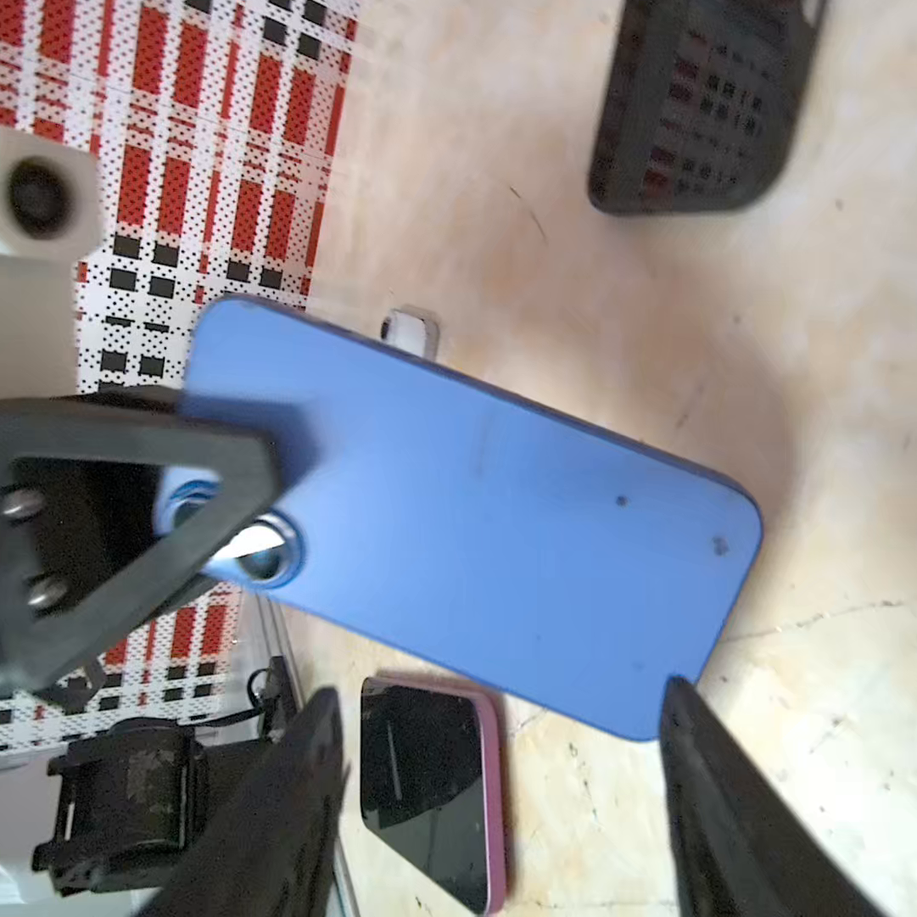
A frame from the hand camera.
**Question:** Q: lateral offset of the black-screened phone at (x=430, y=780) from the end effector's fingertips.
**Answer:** left: 26 mm

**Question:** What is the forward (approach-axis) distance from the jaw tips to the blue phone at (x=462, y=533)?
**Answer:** 47 mm

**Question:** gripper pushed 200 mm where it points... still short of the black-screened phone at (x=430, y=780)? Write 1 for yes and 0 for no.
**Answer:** 0

